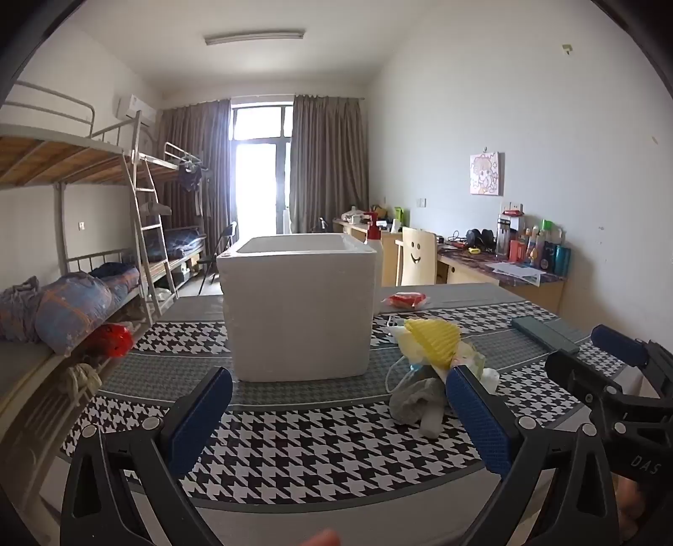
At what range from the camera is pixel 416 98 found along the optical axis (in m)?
2.03

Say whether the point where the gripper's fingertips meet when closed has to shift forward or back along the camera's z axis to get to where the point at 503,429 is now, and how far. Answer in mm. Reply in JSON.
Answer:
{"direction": "back", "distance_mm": 71}

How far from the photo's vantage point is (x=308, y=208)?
371.5 cm

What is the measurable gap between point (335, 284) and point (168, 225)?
4137 mm

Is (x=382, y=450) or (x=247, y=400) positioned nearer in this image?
(x=382, y=450)

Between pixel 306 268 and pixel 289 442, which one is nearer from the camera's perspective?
pixel 289 442

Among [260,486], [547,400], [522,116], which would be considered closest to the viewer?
[260,486]

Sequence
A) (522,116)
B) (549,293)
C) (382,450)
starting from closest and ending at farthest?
1. (382,450)
2. (549,293)
3. (522,116)

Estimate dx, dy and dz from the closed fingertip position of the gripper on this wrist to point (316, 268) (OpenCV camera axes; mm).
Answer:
(-22, -60, 134)

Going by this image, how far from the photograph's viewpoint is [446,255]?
1.14 meters

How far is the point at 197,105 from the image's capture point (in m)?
2.78

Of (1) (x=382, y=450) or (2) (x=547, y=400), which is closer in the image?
(1) (x=382, y=450)

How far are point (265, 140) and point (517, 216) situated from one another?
3.62 metres

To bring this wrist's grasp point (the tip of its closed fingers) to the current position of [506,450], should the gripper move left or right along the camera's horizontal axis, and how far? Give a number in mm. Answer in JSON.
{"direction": "right", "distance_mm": 50}

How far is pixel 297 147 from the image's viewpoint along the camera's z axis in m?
3.40

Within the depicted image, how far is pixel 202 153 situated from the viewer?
3.08 metres

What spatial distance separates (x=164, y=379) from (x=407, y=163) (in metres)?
2.86

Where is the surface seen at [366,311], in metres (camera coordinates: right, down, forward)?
(0.031, 0.021, 0.292)

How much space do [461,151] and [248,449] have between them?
2135 millimetres

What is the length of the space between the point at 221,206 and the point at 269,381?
3.75 m

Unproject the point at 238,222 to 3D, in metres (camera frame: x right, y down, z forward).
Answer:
(-1.539, -1.076, 3.675)

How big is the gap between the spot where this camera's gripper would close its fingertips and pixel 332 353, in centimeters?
17.7

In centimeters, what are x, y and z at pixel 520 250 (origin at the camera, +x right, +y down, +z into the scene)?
(95.1, -22.4, 110.2)

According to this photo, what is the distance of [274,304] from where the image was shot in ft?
0.88

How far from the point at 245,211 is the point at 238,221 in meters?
0.19

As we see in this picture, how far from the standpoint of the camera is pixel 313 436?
227mm

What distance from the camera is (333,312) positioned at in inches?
11.21
